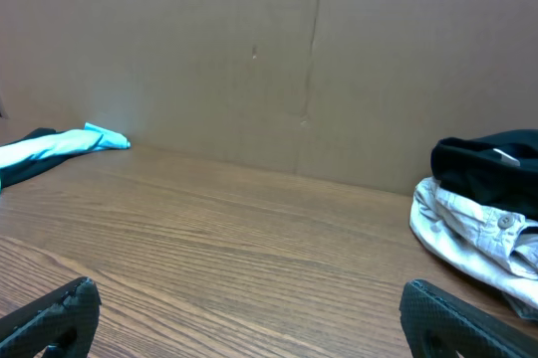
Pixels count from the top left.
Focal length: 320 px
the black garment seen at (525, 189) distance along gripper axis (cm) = 23
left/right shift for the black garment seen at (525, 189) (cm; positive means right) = +29
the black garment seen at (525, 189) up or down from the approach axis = down
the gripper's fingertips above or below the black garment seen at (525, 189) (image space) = below
